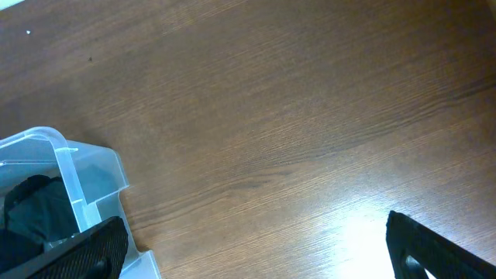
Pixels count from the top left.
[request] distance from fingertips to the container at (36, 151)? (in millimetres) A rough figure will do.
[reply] Around 338 millimetres, I'd say.
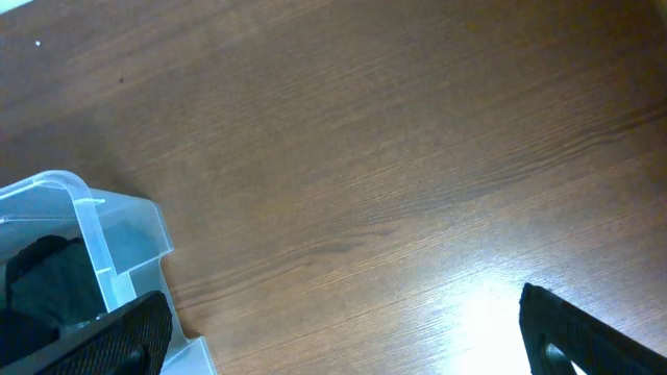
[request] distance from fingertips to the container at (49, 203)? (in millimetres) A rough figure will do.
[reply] Around 334 millimetres, I'd say.
